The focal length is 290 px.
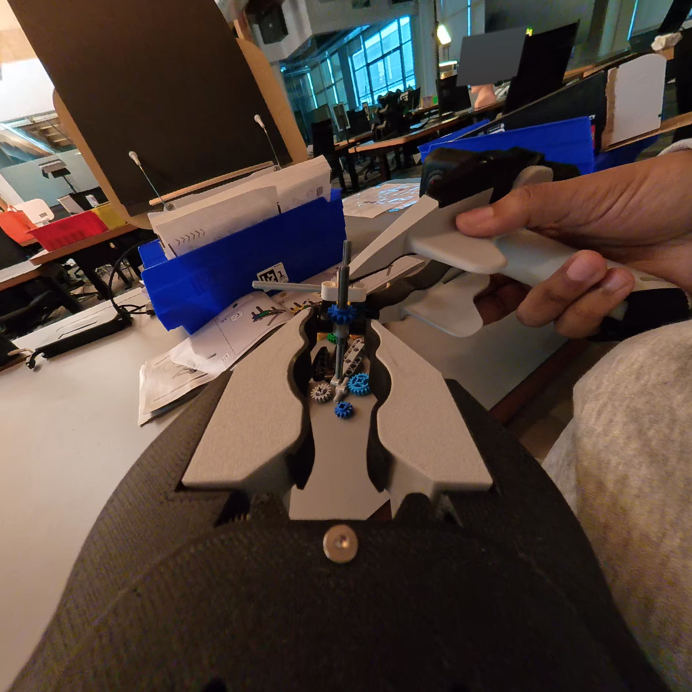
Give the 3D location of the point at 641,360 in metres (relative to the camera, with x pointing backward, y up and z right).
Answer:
(-0.106, -0.005, 0.108)

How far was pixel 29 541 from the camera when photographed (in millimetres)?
205

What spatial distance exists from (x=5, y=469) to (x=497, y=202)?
1.521 ft

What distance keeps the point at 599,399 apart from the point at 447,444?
7.6cm

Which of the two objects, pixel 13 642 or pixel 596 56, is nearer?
pixel 13 642

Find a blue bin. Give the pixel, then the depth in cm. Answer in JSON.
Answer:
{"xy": [243, 258], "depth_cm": 37.8}

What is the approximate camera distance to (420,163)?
4.984 m

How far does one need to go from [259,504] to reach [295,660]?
0.025 metres

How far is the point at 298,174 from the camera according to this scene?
377mm

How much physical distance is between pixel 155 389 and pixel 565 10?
6902 millimetres

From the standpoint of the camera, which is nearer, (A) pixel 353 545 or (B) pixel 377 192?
(A) pixel 353 545

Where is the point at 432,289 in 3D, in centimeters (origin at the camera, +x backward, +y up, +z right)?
(-19.3, 3.8, 5.7)

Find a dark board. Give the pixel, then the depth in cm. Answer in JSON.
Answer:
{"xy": [150, 93], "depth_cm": 46.0}

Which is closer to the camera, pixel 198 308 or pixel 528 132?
pixel 198 308

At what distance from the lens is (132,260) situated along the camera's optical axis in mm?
2120

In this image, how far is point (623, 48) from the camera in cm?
442.0

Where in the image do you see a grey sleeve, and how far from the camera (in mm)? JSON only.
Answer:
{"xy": [617, 449], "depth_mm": 91}

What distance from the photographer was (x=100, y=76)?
442mm

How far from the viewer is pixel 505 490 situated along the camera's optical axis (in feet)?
0.206

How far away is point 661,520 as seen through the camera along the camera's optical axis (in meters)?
0.075
